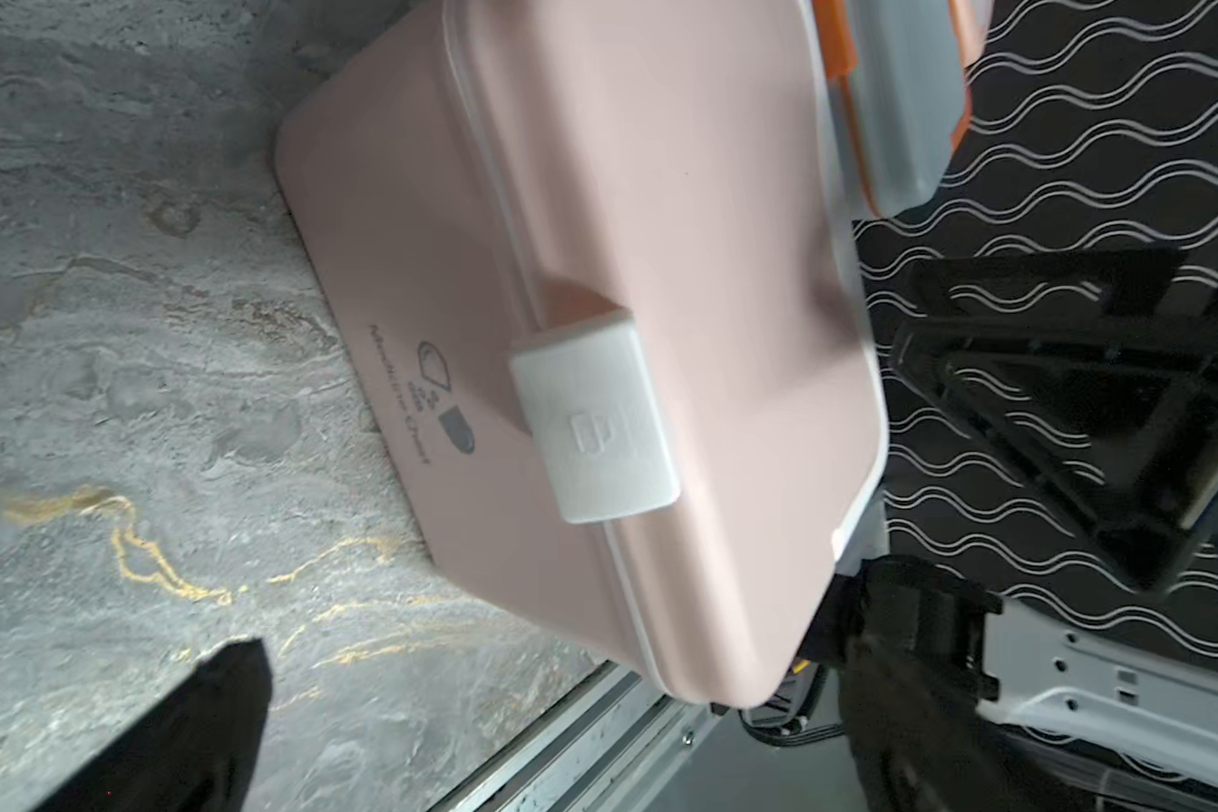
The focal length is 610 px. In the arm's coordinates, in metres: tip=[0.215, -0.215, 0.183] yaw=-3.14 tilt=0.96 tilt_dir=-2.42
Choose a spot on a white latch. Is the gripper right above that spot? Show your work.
White latch: at (585, 389)
Going straight down, the gripper lands at: (203, 528)
Offset right in the picture ≈ 0.041 m
Offset up in the picture ≈ 0.043 m
Picture right, in the arm's axes = (cos(yaw), sin(yaw)) = (cos(-3.14), sin(-3.14)) = (-1.000, -0.002)
Picture up, in the arm's axes = (-sin(yaw), cos(yaw)) = (0.002, -1.000)
Move = offset right × picture right + offset up × picture up = 0.041 × (-1.000, -0.002) + 0.043 × (0.002, -1.000) = (-0.041, -0.043) m
New position = tip + move = (0.215, -0.215) + (-0.041, -0.043) = (0.174, -0.258) m
Distance to move = √((-0.041)² + (-0.043)²) = 0.059 m
Lined up (within 0.02 m)? 0.059 ≥ 0.02, so no
